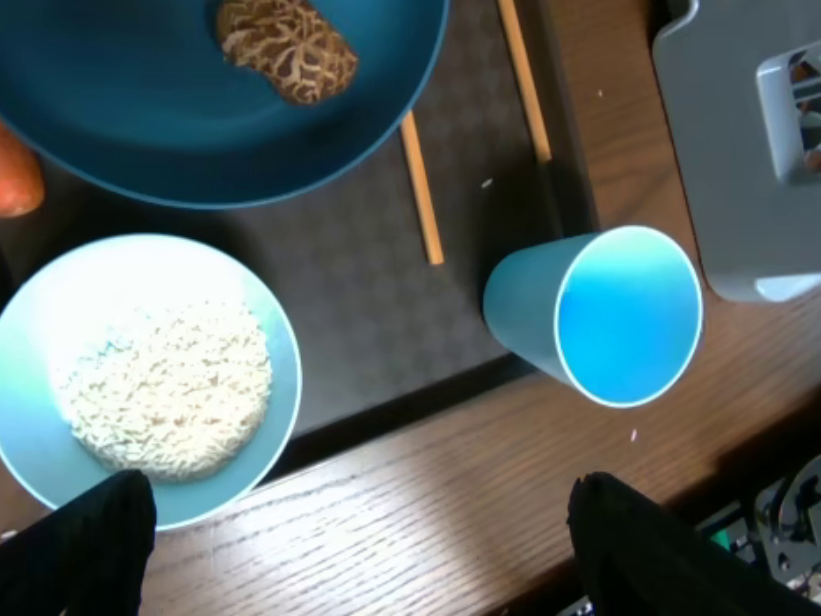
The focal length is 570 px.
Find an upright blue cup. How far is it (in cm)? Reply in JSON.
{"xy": [610, 314], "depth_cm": 28.5}
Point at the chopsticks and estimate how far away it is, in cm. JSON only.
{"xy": [421, 192], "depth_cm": 29.4}
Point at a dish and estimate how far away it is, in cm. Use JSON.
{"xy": [190, 88], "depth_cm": 26.0}
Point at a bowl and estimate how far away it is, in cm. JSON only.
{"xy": [32, 335], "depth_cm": 22.1}
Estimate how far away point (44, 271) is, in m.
0.210
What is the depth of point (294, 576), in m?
0.299
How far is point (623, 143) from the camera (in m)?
0.331
